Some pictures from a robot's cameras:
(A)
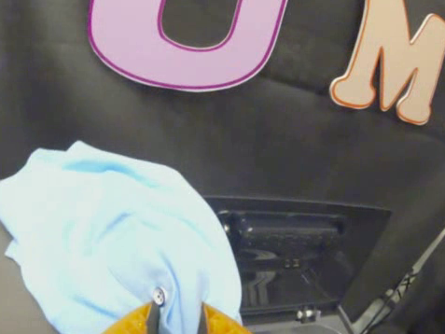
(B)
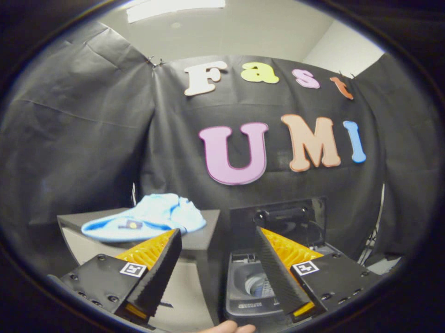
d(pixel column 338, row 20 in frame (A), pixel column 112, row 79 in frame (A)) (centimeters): 37.2
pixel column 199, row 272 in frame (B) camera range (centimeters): 15.5
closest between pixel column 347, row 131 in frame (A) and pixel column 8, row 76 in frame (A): pixel column 8, row 76 in frame (A)
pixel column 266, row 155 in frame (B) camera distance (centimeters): 65.9
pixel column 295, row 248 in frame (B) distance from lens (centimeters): 9.3
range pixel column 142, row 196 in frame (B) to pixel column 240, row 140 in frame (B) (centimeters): 56.6
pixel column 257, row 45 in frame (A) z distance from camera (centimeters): 42.5
